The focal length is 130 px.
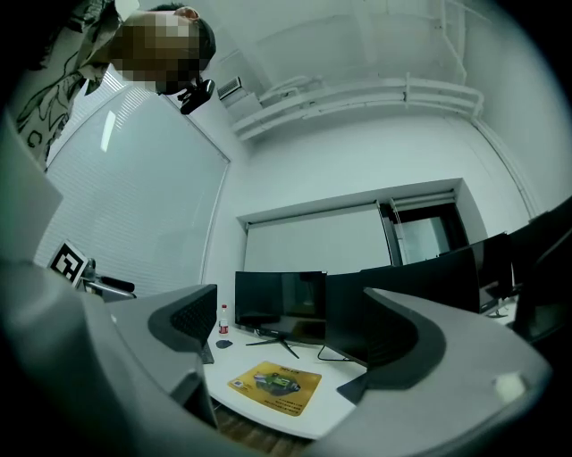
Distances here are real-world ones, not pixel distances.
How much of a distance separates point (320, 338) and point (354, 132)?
5.894 feet

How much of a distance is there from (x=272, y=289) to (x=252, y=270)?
0.527 m

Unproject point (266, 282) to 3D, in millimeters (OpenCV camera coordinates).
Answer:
(-110, 345, 764)

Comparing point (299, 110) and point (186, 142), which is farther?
point (299, 110)

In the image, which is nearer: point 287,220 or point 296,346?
point 296,346

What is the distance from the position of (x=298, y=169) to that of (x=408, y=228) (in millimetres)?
1179

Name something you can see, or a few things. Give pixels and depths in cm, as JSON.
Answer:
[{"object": "monitor", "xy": [344, 312], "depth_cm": 42.2}]

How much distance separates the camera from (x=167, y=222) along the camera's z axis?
0.730 metres

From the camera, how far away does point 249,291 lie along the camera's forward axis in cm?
79.2

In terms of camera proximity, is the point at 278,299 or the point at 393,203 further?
the point at 393,203

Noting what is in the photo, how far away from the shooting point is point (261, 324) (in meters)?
0.700

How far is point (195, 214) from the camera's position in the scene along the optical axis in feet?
3.095

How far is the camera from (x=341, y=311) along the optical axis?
43.8 cm

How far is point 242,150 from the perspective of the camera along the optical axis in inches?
61.83

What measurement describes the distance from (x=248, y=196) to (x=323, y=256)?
3.119 ft

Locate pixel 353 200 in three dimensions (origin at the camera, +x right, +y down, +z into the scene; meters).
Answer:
(0.551, -0.197, 1.016)

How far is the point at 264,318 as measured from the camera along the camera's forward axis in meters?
0.704

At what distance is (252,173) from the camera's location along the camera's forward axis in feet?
5.069
